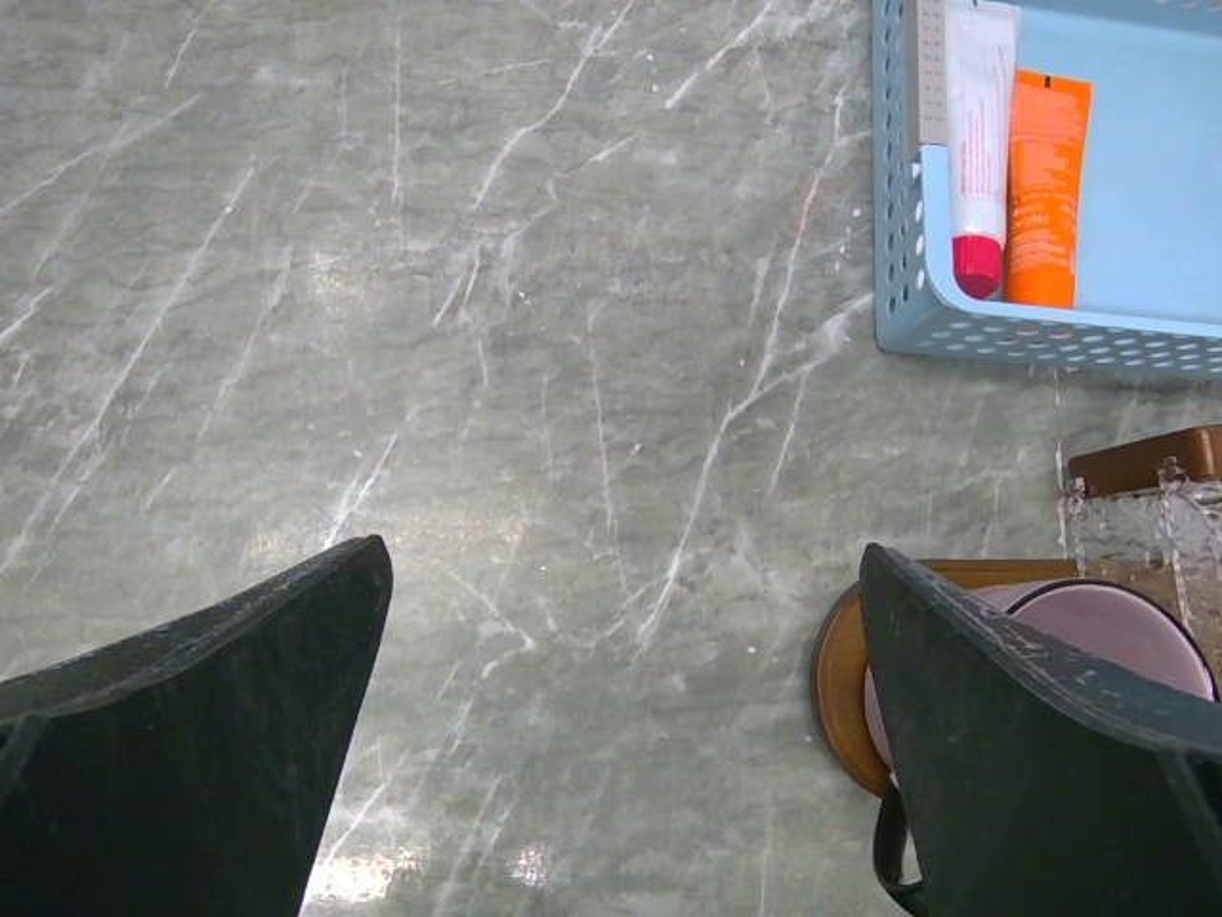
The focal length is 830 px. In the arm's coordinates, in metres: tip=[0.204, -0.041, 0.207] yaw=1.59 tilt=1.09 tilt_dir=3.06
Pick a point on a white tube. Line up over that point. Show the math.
White tube: pixel (976, 144)
Where the gripper would land: (553, 595)
Error right in the image ≈ 0.186 m
Error up in the image ≈ 0.207 m
Image right, in the arm's axes = (cos(yaw), sin(yaw)) = (cos(1.59), sin(1.59)) = (-0.019, 1.000)
Image up, in the arm's axes = (-sin(yaw), cos(yaw)) = (-1.000, -0.019)
Move = error right * image right + error up * image up = 0.186 * (-0.019, 1.000) + 0.207 * (-1.000, -0.019) = (-0.211, 0.182) m
Goal = tip + move = (0.204, -0.041) + (-0.211, 0.182) = (-0.007, 0.141) m
Length of the move = sqrt((-0.211)^2 + 0.182^2) = 0.279 m
Already lined up (within 0.02 m)? 0.279 >= 0.02, so no
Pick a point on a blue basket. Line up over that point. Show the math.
Blue basket: pixel (1184, 346)
Where the gripper would land: (553, 595)
Error right in the image ≈ 0.246 m
Error up in the image ≈ 0.100 m
Image right, in the arm's axes = (cos(yaw), sin(yaw)) = (cos(1.59), sin(1.59)) = (-0.019, 1.000)
Image up, in the arm's axes = (-sin(yaw), cos(yaw)) = (-1.000, -0.019)
Move = error right * image right + error up * image up = 0.246 * (-0.019, 1.000) + 0.100 * (-1.000, -0.019) = (-0.105, 0.244) m
Goal = tip + move = (0.204, -0.041) + (-0.105, 0.244) = (0.099, 0.203) m
Length of the move = sqrt((-0.105)^2 + 0.244^2) = 0.266 m
Already lined up (within 0.02 m)? 0.266 >= 0.02, so no
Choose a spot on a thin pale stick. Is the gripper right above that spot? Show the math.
Thin pale stick: pixel (928, 77)
Where the gripper would land: (553, 595)
Error right in the image ≈ 0.140 m
Error up in the image ≈ 0.206 m
Image right, in the arm's axes = (cos(yaw), sin(yaw)) = (cos(1.59), sin(1.59)) = (-0.019, 1.000)
Image up, in the arm's axes = (-sin(yaw), cos(yaw)) = (-1.000, -0.019)
Move = error right * image right + error up * image up = 0.140 * (-0.019, 1.000) + 0.206 * (-1.000, -0.019) = (-0.209, 0.136) m
Goal = tip + move = (0.204, -0.041) + (-0.209, 0.136) = (-0.005, 0.095) m
Length of the move = sqrt((-0.209)^2 + 0.136^2) = 0.249 m
Lined up (within 0.02 m)? 0.249 >= 0.02, so no
